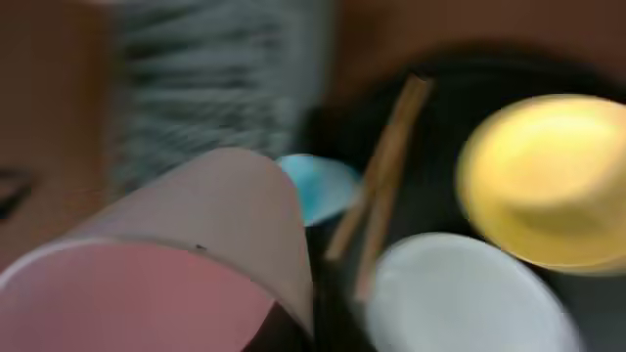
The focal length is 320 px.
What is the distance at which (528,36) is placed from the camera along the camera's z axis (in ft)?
0.83

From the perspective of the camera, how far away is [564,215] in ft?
0.79

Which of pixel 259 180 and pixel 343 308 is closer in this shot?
pixel 343 308

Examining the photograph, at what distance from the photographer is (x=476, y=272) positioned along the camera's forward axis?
0.29 metres

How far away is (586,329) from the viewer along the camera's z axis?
0.791 ft

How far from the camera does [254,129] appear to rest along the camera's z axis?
41.9cm

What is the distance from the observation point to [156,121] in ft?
2.04

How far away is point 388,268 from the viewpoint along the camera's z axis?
34.1 centimetres

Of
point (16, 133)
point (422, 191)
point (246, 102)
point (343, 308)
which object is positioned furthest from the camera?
point (16, 133)

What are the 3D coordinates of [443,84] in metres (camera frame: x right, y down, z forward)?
(0.124, -0.084, 0.294)

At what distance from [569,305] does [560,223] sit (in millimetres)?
68

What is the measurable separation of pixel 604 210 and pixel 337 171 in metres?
0.22

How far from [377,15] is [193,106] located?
34.3 cm

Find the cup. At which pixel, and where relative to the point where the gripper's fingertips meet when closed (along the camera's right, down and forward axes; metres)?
(166, 264), offset (-0.051, -0.003, 0.018)

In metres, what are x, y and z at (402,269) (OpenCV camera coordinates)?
(0.097, 0.099, 0.333)

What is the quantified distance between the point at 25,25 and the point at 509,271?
38.47 inches

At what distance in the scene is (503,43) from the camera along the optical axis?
264mm

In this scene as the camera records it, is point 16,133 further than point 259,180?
Yes
